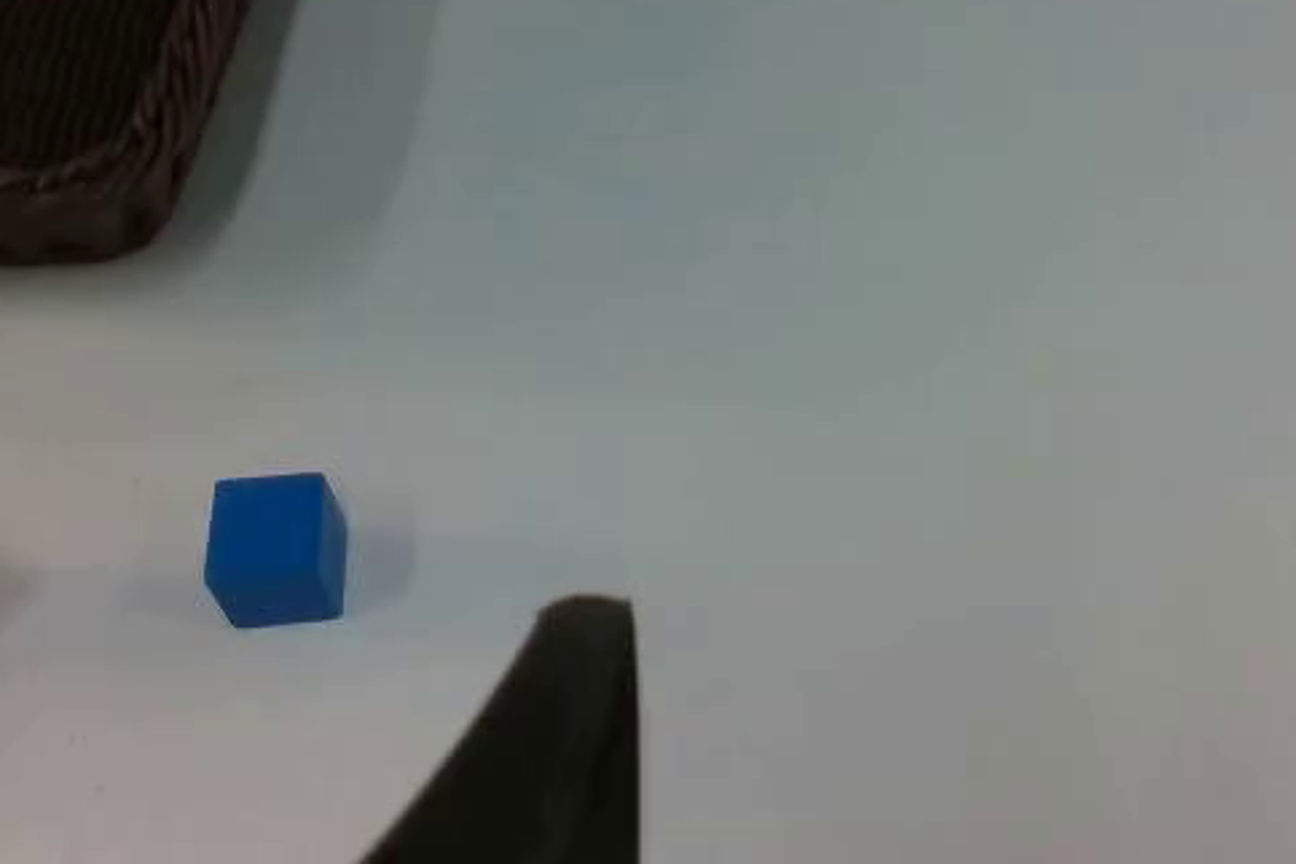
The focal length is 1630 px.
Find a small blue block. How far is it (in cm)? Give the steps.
Pixel: (280, 548)
Edge pixels: (276, 476), (276, 626)
Span in pixels = 626 - 476 = 150 px
Physical span: about 4.0 cm
Depth = focal length * physical span / span in pixels = 1630 * 4.0 / 150 = 43.5 cm
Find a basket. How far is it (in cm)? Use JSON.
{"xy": [12, 205], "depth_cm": 47.7}
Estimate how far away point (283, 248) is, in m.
0.520
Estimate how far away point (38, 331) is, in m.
0.503
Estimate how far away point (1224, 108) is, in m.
0.543
